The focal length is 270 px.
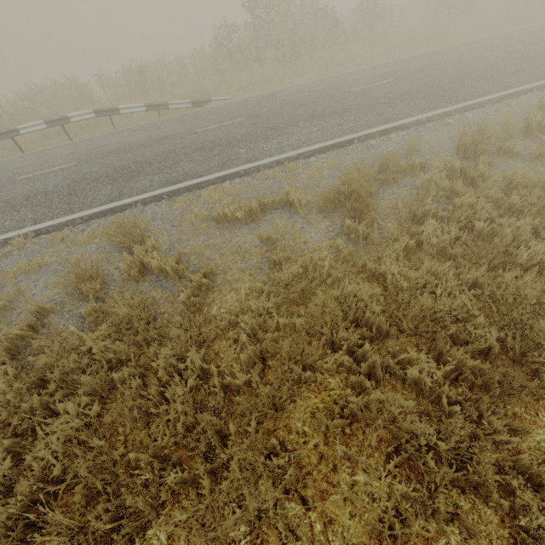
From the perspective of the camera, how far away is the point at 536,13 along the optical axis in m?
16.3

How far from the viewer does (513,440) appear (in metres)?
2.36

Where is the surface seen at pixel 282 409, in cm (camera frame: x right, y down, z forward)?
(11, 155, 309)

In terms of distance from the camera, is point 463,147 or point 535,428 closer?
point 535,428

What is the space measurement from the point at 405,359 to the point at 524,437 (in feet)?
3.85

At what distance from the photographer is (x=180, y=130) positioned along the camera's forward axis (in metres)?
9.75

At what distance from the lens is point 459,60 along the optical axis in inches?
428

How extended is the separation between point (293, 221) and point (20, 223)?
6.66 m

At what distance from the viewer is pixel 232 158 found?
24.4 feet

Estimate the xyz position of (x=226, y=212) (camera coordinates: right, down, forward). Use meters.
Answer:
(-0.94, -1.22, 5.52)

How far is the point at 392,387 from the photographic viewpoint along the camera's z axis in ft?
10.1

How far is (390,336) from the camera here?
342 centimetres

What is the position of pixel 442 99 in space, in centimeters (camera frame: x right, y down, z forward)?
(515, -525, 826)

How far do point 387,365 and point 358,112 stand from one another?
810 cm

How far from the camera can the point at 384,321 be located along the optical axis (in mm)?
3303

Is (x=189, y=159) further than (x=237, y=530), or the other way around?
(x=189, y=159)

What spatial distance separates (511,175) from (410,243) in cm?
262

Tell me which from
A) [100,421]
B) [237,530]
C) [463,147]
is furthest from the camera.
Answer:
[463,147]

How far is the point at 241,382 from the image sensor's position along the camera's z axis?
3164 millimetres

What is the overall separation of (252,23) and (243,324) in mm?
19233

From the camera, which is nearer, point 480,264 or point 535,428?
point 535,428

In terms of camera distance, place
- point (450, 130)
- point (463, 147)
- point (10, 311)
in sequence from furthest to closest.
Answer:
1. point (450, 130)
2. point (463, 147)
3. point (10, 311)

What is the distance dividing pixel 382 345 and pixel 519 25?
2174cm
